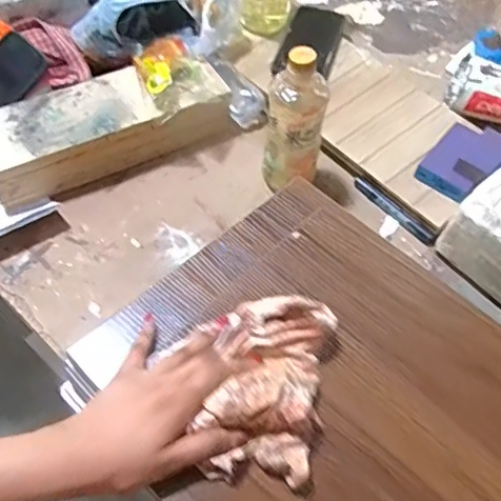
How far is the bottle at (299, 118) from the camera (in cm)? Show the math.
Opposite edges: (297, 45), (284, 187)
Real span: about 17.3 cm
Span in the image = sqrt((297 - 284)^2 + (187 - 45)^2) = 143 px
Focal length: about 580 px
Depth = focal length * real span / span in the image = 580 * 17.3 / 143 = 70.2 cm
